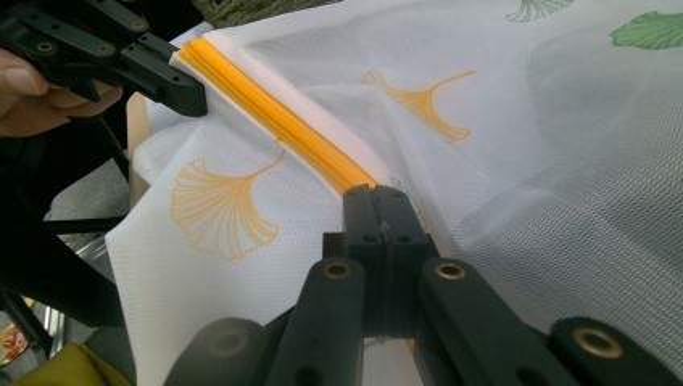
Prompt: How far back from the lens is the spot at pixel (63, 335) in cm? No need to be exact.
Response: 108 centimetres

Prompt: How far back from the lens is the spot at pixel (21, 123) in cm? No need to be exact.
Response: 21 centimetres

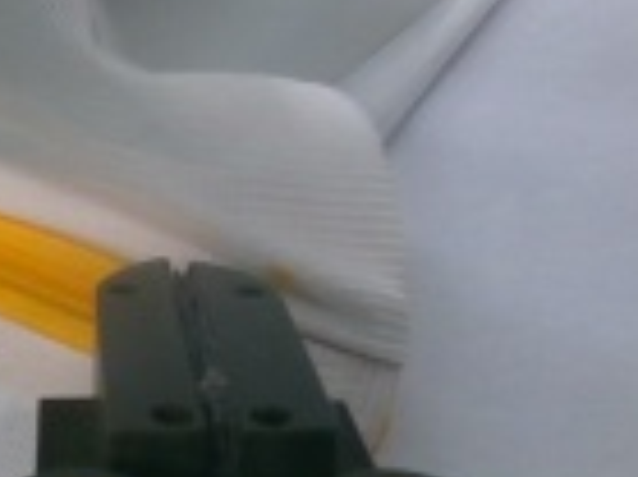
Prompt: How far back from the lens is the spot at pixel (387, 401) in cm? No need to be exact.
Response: 13 centimetres

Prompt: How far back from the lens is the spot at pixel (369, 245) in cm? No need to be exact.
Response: 13 centimetres

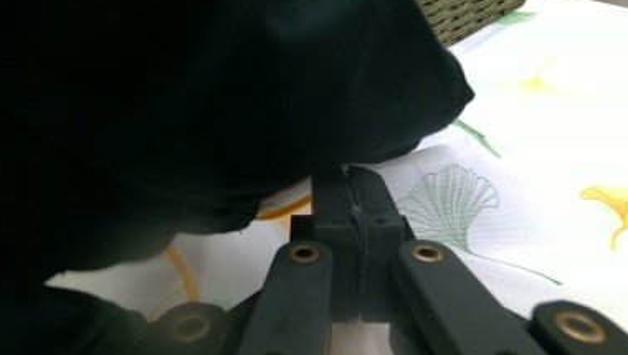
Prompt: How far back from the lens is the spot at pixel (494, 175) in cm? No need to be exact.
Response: 23 centimetres

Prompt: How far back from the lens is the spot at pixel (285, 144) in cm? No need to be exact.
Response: 9 centimetres

